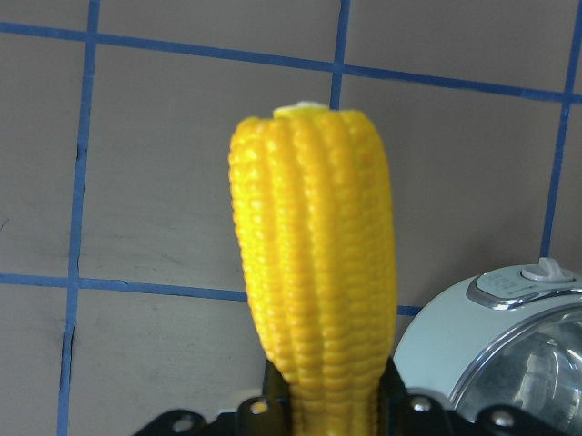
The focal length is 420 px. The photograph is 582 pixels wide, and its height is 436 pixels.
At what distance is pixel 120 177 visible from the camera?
0.412m

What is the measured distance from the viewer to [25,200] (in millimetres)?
407

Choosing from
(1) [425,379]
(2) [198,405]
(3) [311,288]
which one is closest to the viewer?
(3) [311,288]

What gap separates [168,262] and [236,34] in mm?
235

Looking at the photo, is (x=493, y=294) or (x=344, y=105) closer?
(x=493, y=294)

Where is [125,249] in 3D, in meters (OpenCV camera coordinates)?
(-0.168, 0.032, 0.417)

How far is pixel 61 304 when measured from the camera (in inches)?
16.40

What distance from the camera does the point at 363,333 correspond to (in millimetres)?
123

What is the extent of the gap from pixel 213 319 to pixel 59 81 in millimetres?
275

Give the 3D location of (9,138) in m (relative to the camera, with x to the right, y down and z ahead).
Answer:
(-0.274, -0.076, 0.402)

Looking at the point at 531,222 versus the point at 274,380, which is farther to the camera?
the point at 531,222

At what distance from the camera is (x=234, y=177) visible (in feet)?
0.396

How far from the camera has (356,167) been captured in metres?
0.114

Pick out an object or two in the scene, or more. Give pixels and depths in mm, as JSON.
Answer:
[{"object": "corn", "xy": [314, 263], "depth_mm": 117}]

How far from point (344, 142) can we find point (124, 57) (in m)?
0.365

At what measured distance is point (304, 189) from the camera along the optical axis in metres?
0.113

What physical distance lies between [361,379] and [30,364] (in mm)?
420

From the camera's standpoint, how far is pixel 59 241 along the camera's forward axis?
16.23 inches
